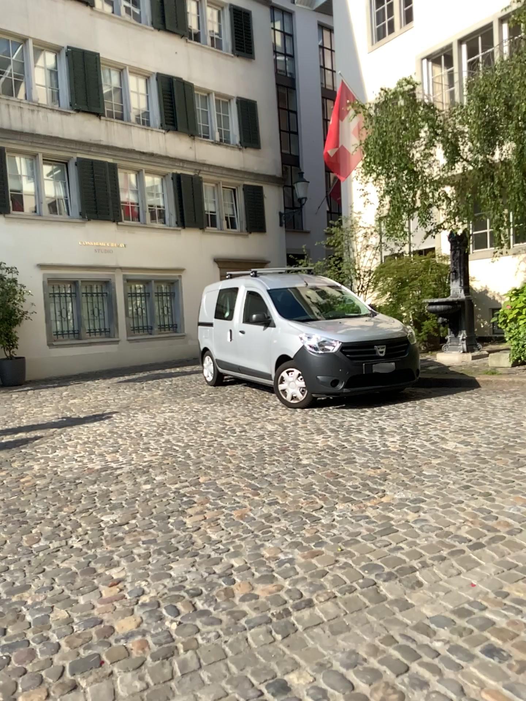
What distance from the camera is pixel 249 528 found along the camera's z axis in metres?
3.46

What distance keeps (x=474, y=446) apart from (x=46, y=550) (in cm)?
321

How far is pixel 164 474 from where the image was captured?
4727 mm

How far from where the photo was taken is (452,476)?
13.1ft

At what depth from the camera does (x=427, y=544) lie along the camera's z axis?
305cm

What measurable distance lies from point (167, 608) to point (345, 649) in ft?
2.79

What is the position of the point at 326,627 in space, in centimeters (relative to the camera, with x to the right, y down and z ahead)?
(26, 116, 242)

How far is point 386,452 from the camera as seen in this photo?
4715mm

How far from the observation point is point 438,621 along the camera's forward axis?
7.83ft

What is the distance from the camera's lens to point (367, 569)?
286 centimetres

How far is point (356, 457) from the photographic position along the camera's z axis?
4660mm

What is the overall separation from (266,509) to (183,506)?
0.58 meters

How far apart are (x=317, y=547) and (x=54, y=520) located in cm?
181

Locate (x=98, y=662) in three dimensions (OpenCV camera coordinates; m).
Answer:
(-0.65, 1.24, 2.30)

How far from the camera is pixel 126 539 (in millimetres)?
3453

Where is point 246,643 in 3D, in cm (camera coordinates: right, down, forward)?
(-7, 120, 237)
